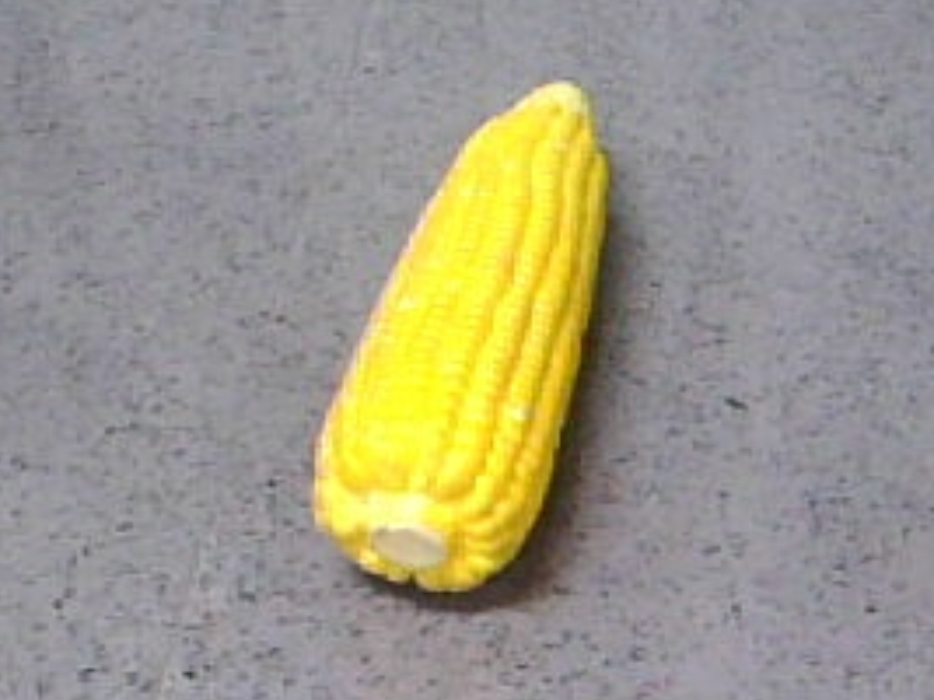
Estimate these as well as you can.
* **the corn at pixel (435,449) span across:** 5 cm
